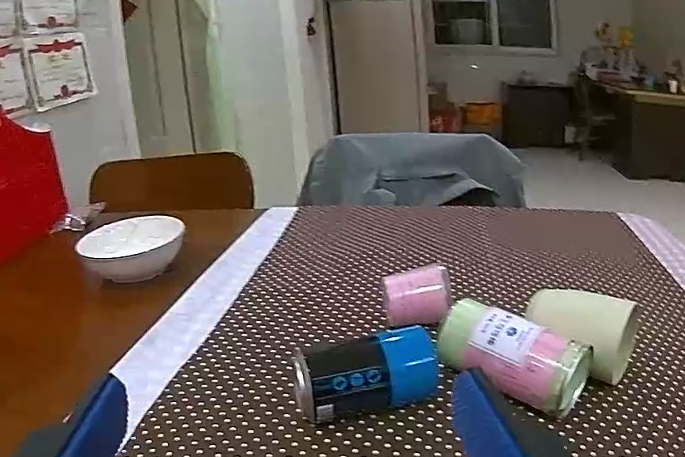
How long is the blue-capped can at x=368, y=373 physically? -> around 119 mm
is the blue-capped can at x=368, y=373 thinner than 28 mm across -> no
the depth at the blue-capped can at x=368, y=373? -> around 377 mm
